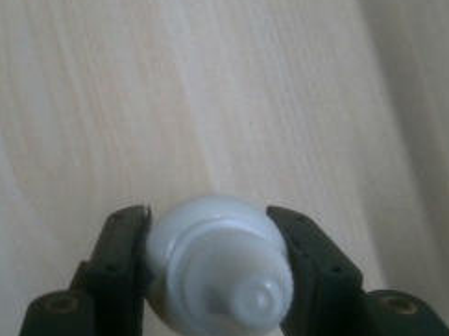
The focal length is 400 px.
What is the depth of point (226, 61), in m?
0.133
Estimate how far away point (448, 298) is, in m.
0.136
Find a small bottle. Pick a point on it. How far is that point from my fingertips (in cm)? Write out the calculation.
Where the fingertips would meet: at (199, 233), depth ≈ 11.2 cm
Small bottle: at (220, 288), depth ≈ 7.2 cm
Forward = object depth − fingertip depth = 7.2 − 11.2 = -4.0 cm
Right of the fingertips ≈ 0.1 cm
Down from the fingertips ≈ 0.7 cm
Total distance = √(forward² + right² + down²) = √((-4.0)² + 0.1² + 0.7²) = 4.1 cm
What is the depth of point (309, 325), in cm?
7.6
